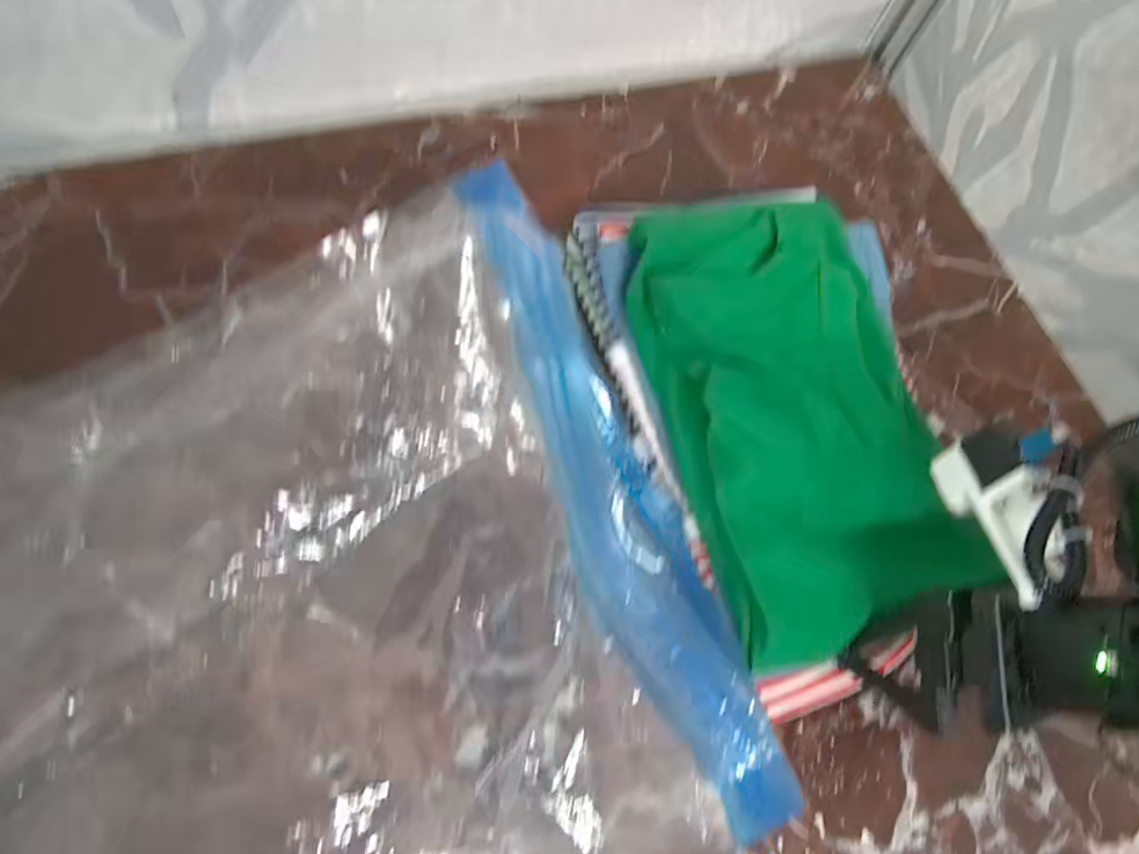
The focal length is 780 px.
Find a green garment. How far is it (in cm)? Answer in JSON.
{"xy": [802, 442], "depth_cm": 45.9}
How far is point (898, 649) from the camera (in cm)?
43.5
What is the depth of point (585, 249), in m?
0.49
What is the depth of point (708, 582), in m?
0.43
